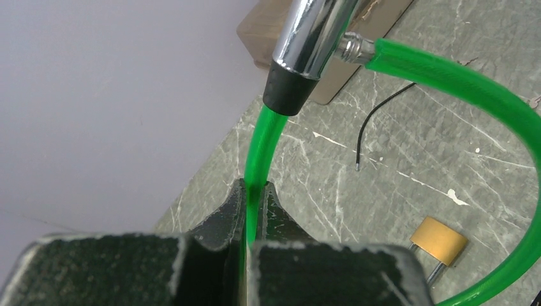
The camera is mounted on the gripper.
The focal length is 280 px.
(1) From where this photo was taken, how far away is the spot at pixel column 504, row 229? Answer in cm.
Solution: 35.3
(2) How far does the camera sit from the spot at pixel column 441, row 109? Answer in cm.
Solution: 48.0
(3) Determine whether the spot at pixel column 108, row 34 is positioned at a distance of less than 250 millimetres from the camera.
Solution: nope
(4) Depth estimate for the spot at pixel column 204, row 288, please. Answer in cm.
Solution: 4.5
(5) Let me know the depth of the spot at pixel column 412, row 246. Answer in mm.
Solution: 400
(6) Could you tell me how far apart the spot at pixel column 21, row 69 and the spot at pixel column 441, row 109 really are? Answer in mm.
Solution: 782
